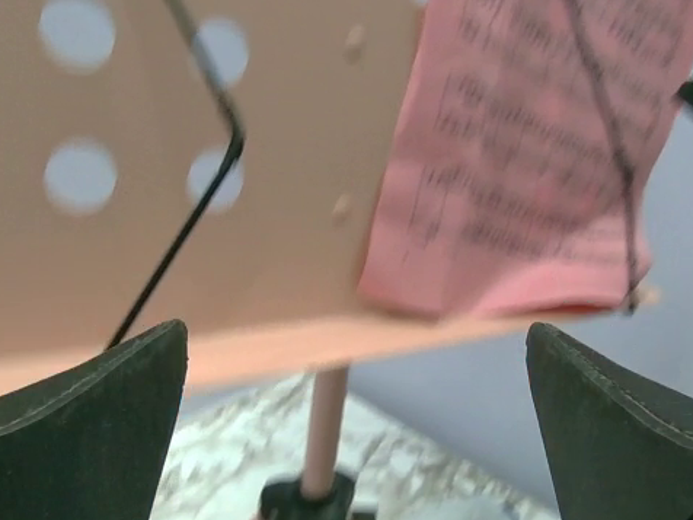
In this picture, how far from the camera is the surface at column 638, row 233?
Its depth is about 34.5 centimeters.
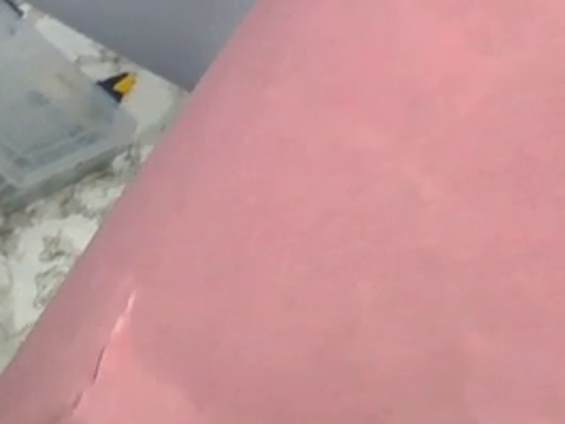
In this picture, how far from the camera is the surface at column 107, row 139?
Its depth is about 61.5 centimeters.
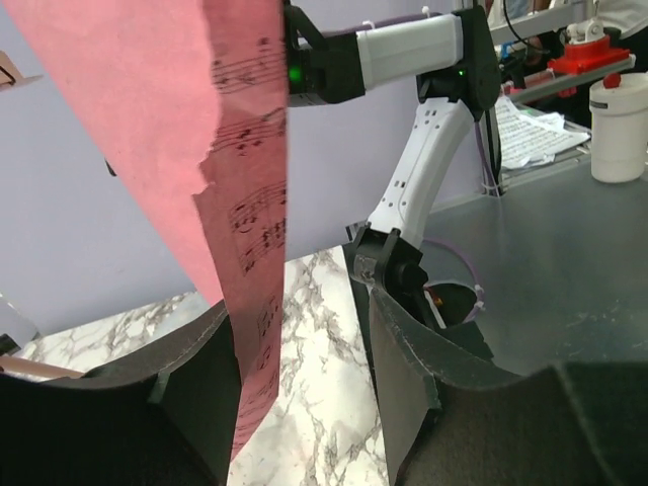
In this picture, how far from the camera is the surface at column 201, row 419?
Its depth is about 9.0 centimeters.
